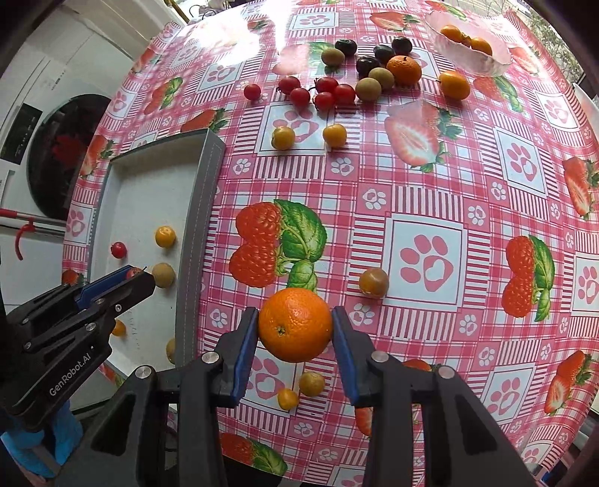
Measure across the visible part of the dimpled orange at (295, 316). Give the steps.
Actual size ~ 3.7 cm
Edges: (295, 287), (295, 363)
Size in pixels = 363 - 287 = 76 px
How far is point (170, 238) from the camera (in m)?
0.21
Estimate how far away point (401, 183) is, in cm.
17.3
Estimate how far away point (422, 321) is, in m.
0.16
